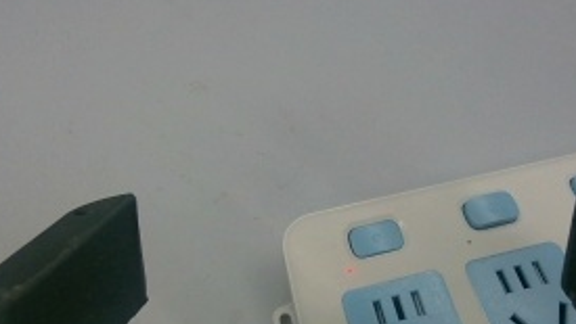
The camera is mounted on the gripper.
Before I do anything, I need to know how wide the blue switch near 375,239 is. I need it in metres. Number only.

0.01

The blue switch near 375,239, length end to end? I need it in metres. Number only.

0.02

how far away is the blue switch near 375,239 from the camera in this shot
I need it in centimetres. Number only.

16

